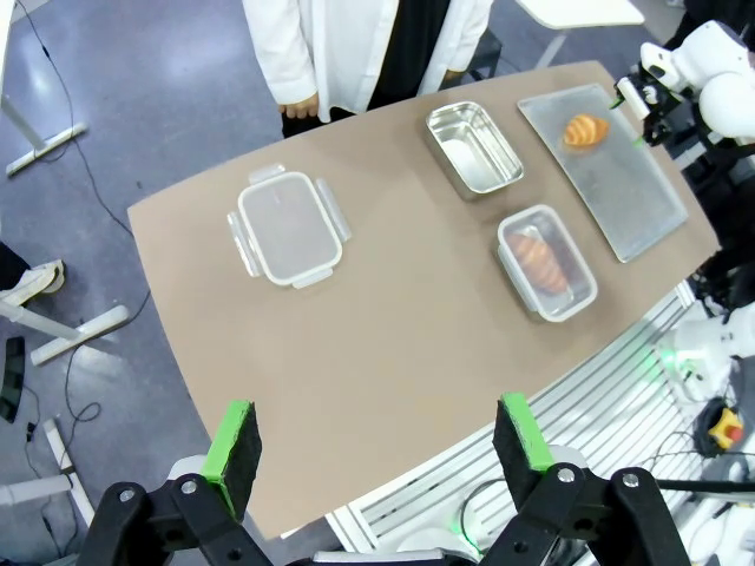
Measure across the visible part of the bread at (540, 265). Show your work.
Real span ≈ 12.1 cm
Opposite edges: (523, 234), (556, 293)
Span in pixels = √((556 - 523)² + (293 - 234)²) = 68 px
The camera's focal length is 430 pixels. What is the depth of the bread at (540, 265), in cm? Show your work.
Distance from the camera = focal length · real span / span in pixels = 430 · 12.1 / 68 = 76.5 cm
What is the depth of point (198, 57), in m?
1.80
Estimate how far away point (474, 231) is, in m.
0.74
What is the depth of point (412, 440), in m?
0.62
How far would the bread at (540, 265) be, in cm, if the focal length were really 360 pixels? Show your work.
Distance from the camera = focal length · real span / span in pixels = 360 · 12.1 / 68 = 64.1 cm
